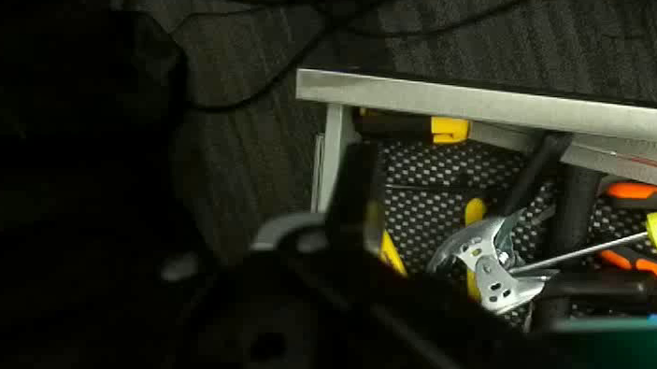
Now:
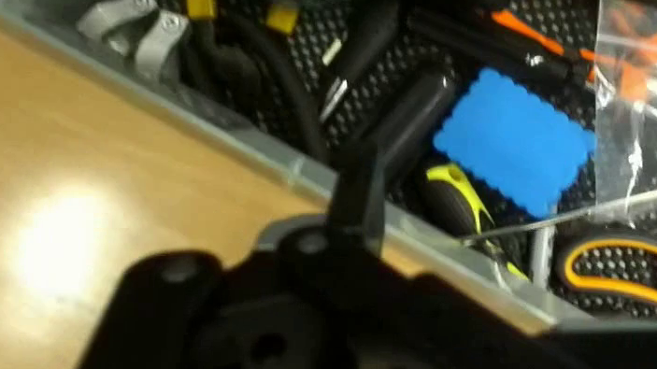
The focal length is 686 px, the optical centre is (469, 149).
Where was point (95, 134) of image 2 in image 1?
out of view
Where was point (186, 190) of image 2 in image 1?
out of view
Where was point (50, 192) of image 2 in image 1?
out of view
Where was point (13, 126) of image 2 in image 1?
out of view
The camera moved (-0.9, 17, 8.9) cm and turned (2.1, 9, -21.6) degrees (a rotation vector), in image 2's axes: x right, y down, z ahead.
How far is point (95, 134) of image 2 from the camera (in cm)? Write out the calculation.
In image 1: out of view, so can't triangulate
Depth ≈ 23.7 cm
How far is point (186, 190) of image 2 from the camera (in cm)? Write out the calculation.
In image 1: out of view, so can't triangulate
Depth ≈ 23.5 cm
